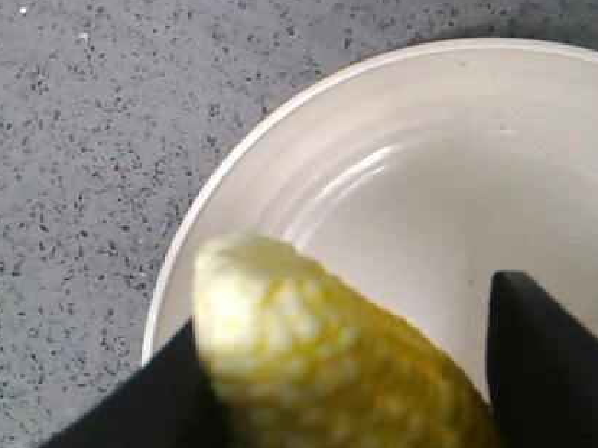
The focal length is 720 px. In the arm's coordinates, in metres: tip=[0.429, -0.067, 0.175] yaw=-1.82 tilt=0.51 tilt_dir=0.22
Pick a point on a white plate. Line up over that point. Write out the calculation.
White plate: pixel (436, 165)
Spot straight below the gripper: (368, 326)
Offset right in the picture ≈ -0.002 m
Offset up in the picture ≈ 0.032 m
Picture right, in the arm's axes = (cos(yaw), sin(yaw)) = (cos(-1.82), sin(-1.82)) = (-0.247, -0.969)
Picture up, in the arm's axes = (-sin(yaw), cos(yaw)) = (0.969, -0.247)
Move = offset right × picture right + offset up × picture up = -0.002 × (-0.247, -0.969) + 0.032 × (0.969, -0.247) = (0.032, -0.006) m
Goal = tip + move = (0.429, -0.067) + (0.032, -0.006) = (0.461, -0.073) m
Length of the move = √(0.032² + (-0.006)²) = 0.033 m
Lined up to begin with (within 0.02 m)? 0.033 ≥ 0.02, so no
